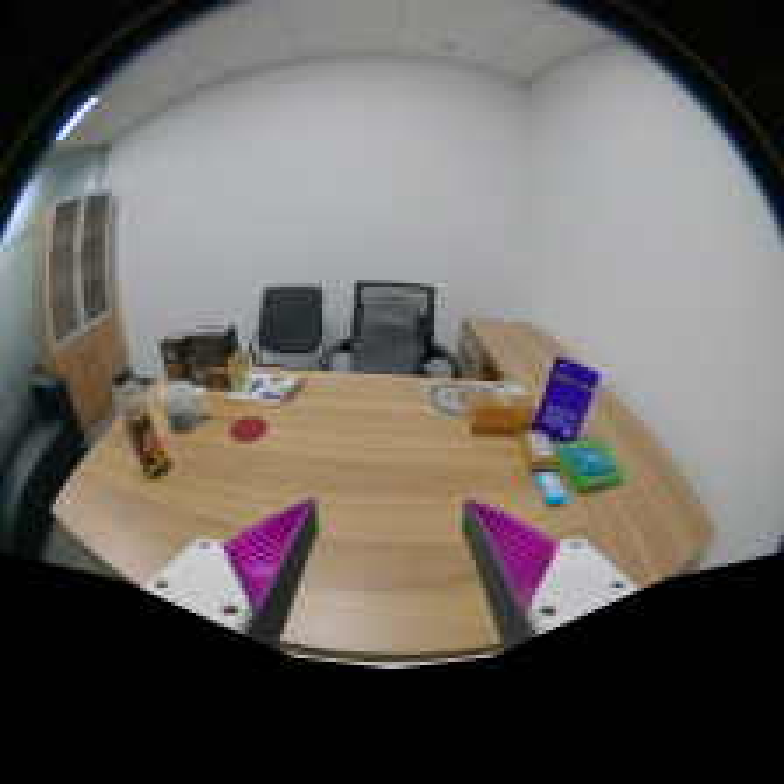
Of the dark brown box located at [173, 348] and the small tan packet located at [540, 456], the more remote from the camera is the dark brown box.
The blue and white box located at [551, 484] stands 0.020 m high.
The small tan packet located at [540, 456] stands 0.030 m high.
